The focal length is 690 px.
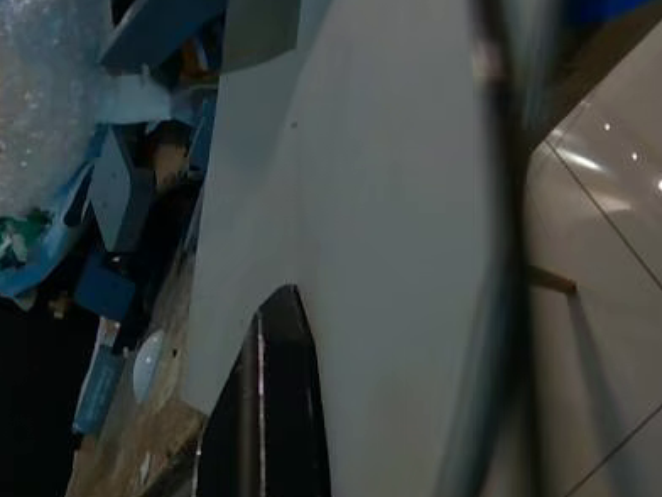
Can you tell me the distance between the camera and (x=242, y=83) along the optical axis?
0.520 feet

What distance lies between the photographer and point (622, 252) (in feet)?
3.303

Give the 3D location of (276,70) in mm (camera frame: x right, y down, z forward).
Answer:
(-12, -39, 147)

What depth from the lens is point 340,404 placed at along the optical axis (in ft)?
0.262

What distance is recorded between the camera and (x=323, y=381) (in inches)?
3.32

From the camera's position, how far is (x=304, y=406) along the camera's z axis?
0.260 ft

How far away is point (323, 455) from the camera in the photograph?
0.251 ft

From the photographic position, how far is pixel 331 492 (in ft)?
0.246

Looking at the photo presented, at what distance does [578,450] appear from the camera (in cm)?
97.1

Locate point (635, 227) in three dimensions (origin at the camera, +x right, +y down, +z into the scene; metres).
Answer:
(0.423, -0.032, 0.997)

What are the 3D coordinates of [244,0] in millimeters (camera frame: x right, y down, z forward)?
(-21, -59, 157)

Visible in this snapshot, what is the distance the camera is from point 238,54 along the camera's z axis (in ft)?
0.527
